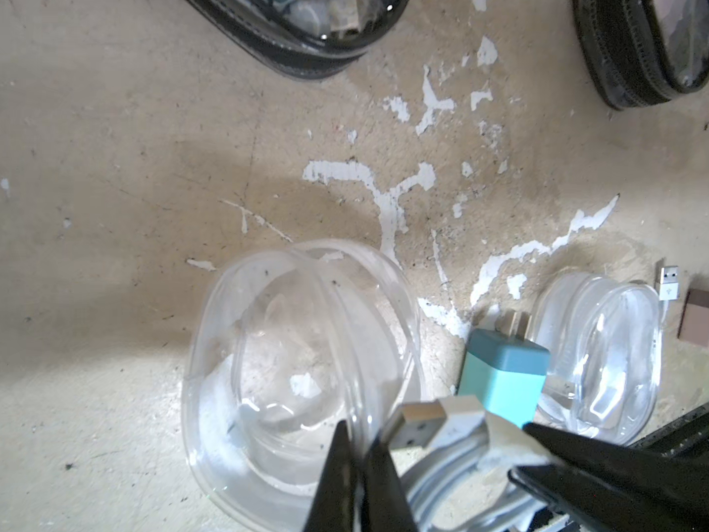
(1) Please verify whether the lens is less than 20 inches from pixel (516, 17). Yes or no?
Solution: yes
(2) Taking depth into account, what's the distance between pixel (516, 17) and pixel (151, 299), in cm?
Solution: About 23.2 centimetres apart.
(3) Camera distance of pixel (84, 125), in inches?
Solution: The camera is 4.7 inches from pixel (84, 125).
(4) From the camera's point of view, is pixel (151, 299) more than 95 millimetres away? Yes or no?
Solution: yes
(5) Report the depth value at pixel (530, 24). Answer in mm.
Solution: 188 millimetres from the camera.
